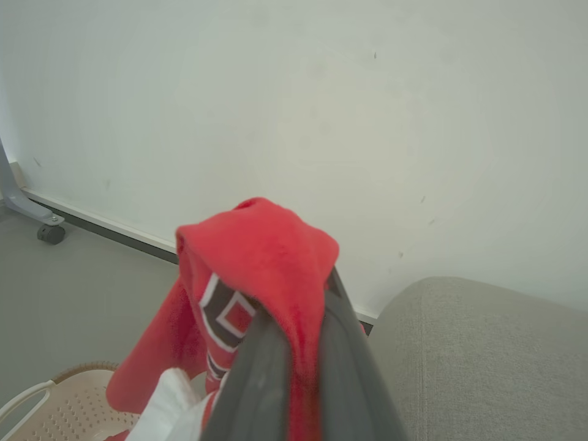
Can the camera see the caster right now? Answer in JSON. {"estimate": true}
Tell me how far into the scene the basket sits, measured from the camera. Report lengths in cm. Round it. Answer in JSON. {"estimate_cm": 43}
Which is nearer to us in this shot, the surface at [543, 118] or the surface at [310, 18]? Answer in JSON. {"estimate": "surface at [543, 118]"}
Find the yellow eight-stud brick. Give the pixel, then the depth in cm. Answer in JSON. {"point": null, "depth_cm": null}
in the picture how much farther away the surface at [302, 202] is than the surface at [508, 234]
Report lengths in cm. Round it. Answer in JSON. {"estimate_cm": 13}
